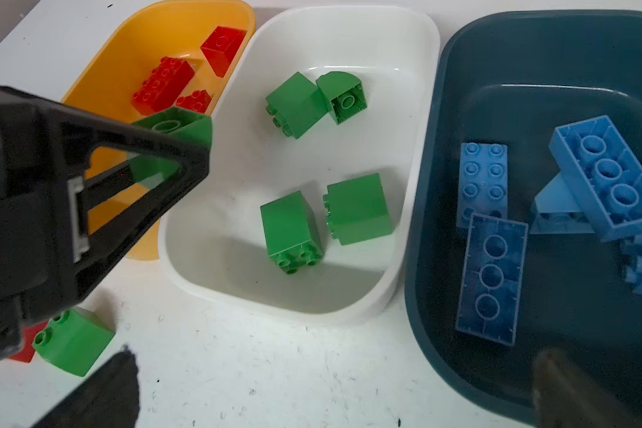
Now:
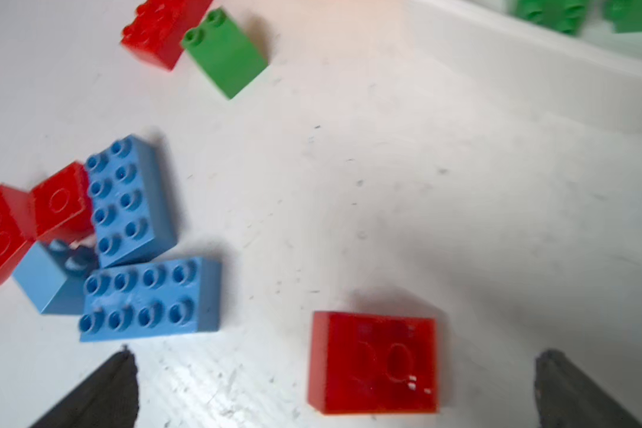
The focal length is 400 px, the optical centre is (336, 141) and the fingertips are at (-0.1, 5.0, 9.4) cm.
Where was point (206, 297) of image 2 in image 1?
out of view
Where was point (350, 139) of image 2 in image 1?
[183, 384]
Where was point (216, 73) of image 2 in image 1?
[63, 361]
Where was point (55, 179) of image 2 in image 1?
out of view
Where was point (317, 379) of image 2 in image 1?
out of view
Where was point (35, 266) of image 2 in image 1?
out of view
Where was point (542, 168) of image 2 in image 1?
[317, 366]
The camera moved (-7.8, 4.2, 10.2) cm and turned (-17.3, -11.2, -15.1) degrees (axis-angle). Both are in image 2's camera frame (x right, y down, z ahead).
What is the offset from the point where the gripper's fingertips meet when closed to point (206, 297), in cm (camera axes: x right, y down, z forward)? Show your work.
Match in image 1: out of view, so can't triangulate
Estimated depth ~ 18.9 cm
Right of the camera ~ -6.2 cm
Down from the camera ~ 6.9 cm
From the fingertips = (right, down, depth) - fingertips = (-6.2, 6.9, 18.9) - (-0.1, 5.0, 9.4) = (-6.1, 1.9, 9.5) cm
Between the fingers? no
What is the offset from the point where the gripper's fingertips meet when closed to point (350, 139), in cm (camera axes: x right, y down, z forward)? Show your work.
Match in image 1: (183, 384)
Lens distortion: small
Without the rotation = (183, 384) rotated by (17.3, 11.2, 15.1) degrees = (245, 203)
Disparity in x = 245 - 350 = -105 px
Pixels from centre = 245 - 336 = -91 px
Depth = (focal length * move right - pixels from centre * move ahead) / disparity = (400 * (-7.8) - (-91) * 10.2) / (-105) = (-3120 - (-928.2)) / (-105) = -2191.8 / (-105) = 20.9 cm
Right of the camera = (x - centre x) * depth / focal length = (350 - 336) * 20.9 / 400 = 0.7 cm
Down from the camera = (y - centre y) * depth / focal length = (139 - 141) * 20.9 / 400 = -0.1 cm
From the fingertips = (right, down, depth) - fingertips = (0.7, -0.1, 20.9) - (-0.1, 5.0, 9.4) = (0.8, -5.1, 11.5) cm
Between the fingers? no
